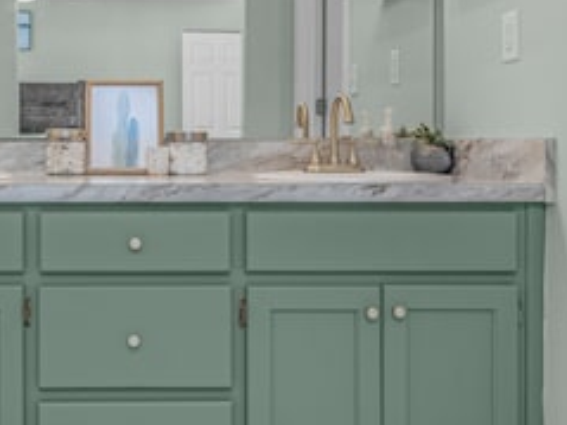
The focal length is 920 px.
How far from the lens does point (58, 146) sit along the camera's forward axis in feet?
7.85

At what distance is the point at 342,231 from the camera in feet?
6.80

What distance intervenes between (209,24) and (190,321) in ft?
3.02

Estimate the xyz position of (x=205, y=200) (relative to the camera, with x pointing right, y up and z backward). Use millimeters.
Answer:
(-173, 26, -2010)

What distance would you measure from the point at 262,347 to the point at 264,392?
0.32 feet

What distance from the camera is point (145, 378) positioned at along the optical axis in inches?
79.3

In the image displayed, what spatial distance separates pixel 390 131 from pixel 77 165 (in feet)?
2.92

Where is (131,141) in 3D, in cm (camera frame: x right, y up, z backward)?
(-42, 20, -252)

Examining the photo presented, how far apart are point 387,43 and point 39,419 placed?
141 centimetres

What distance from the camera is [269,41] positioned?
2.59 metres

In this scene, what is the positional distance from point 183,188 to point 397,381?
63cm

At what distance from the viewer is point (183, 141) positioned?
8.22 ft

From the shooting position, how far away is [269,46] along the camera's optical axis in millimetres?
2586

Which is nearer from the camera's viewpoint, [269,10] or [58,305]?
[58,305]

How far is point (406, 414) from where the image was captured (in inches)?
83.4

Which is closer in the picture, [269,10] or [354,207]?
[354,207]

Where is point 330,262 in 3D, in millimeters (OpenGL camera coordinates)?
(97, -107, -2072)

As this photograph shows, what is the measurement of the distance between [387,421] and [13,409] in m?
0.82

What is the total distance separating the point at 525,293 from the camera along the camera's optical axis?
7.06 feet

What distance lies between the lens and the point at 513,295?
2.14 meters

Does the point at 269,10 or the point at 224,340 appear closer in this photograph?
the point at 224,340
